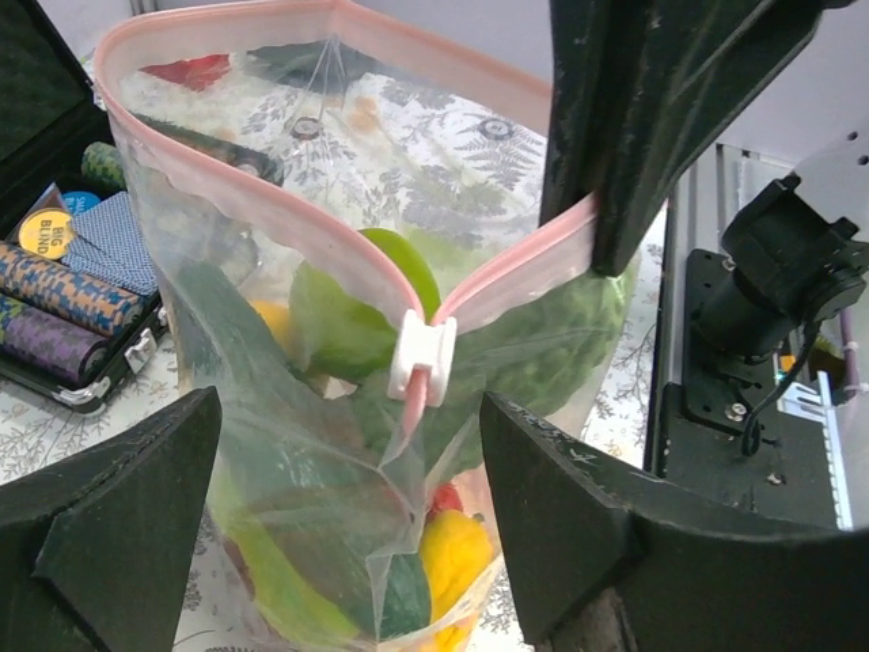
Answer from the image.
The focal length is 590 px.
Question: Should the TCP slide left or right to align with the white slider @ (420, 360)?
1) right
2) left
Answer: 1) right

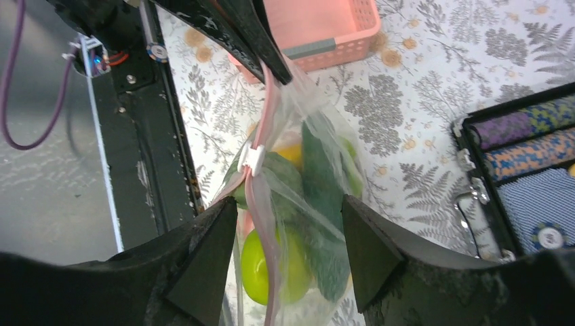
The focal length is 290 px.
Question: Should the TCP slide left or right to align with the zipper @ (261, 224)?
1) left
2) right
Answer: 1) left

